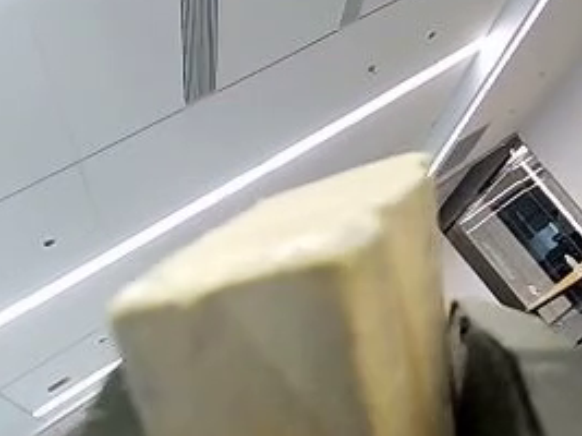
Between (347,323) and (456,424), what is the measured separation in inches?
1.11

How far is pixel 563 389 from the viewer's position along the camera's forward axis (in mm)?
65

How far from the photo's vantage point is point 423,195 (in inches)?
3.28

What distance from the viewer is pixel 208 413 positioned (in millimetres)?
64

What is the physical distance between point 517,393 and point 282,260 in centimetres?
2.9

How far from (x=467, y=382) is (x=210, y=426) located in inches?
1.25

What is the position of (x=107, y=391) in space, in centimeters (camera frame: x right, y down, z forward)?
(-2.1, 2.1, 8.1)

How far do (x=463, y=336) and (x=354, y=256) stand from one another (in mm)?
29

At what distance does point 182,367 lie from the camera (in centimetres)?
6.4

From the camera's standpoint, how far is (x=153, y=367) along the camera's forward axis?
66mm

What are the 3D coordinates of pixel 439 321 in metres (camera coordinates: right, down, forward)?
(0.017, 0.012, 0.075)

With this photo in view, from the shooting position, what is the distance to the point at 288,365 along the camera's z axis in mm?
61

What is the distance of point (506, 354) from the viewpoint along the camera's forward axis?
0.230 feet

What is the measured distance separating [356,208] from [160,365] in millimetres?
25

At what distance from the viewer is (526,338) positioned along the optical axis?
0.073 metres

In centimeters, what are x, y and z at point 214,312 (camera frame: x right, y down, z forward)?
(-0.7, 0.9, 6.3)

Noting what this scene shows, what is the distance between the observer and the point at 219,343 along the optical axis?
0.205 ft
